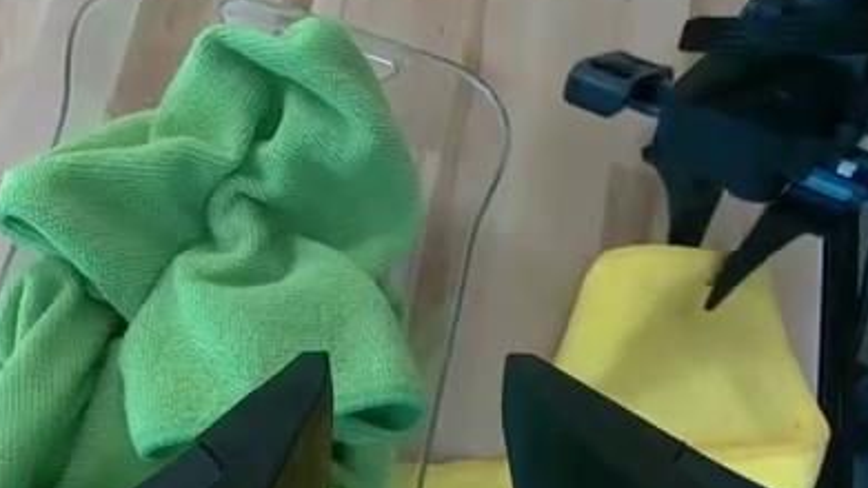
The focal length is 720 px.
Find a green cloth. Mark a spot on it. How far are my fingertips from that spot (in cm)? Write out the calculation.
Where the fingertips would meet: pixel (427, 391), depth ≈ 11.0 cm
Green cloth: pixel (214, 222), depth ≈ 27.4 cm
Ahead = object depth - fingertip depth = 27.4 - 11.0 = 16.4 cm
Right of the fingertips ≈ -6.6 cm
Down from the fingertips ≈ -3.5 cm
Distance = sqrt(ahead^2 + right^2 + down^2) = sqrt(16.4^2 + (-6.6)^2 + (-3.5)^2) = 18.0 cm
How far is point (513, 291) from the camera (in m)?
0.376
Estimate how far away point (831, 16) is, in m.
0.262
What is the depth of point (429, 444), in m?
0.351
